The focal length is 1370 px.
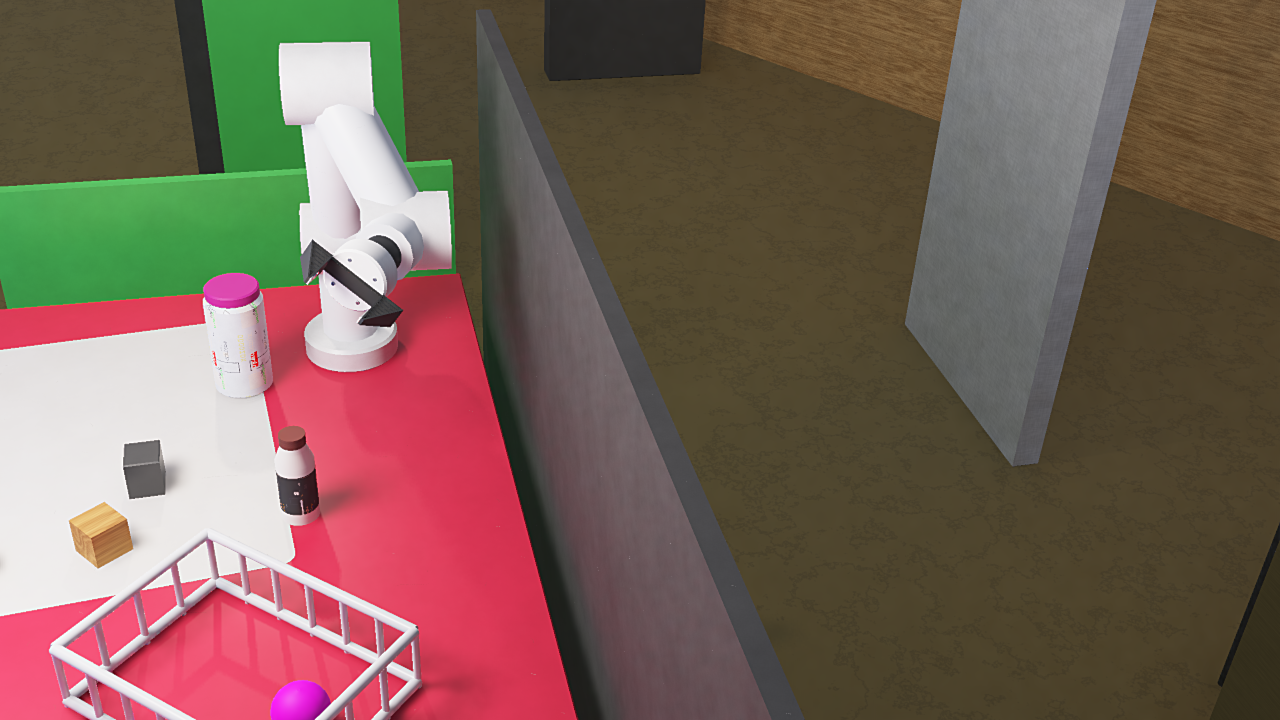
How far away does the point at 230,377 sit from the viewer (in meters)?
1.755

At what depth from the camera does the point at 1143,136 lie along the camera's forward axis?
429.2 centimetres

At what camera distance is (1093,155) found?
106.08 inches

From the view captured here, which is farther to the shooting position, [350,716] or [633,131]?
[633,131]

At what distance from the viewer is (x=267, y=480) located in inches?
64.65

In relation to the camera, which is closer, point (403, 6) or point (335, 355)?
point (335, 355)

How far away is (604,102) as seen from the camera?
4786 mm

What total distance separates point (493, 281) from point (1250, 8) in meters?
2.912

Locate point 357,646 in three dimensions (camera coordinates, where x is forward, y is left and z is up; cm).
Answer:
(140.4, 29.0, -29.4)

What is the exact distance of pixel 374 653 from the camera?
139.7cm

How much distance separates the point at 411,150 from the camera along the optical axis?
4.386 meters

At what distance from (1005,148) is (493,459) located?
1740 millimetres

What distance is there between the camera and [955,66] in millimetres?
3200

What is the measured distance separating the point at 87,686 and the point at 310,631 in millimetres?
219

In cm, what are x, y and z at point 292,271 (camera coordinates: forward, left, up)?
(217.8, 55.3, 14.1)

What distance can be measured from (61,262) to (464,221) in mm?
1969
